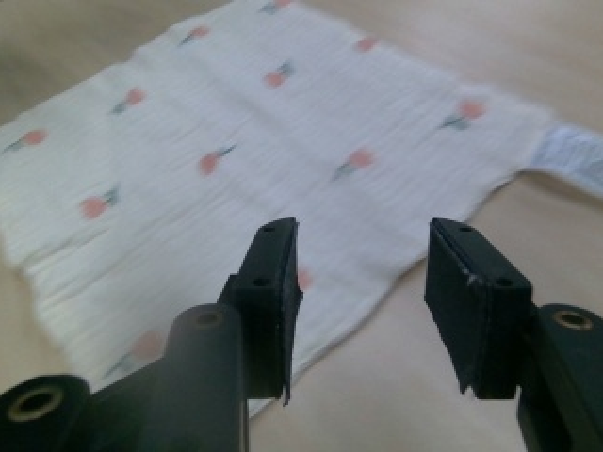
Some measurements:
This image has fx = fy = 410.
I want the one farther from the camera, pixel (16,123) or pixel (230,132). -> Pixel (16,123)
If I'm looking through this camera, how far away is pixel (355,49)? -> Approx. 29.8cm
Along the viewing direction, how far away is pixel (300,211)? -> Approx. 22.7cm
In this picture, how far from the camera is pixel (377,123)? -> Approx. 25.5cm
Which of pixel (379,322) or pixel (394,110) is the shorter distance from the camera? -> Pixel (379,322)
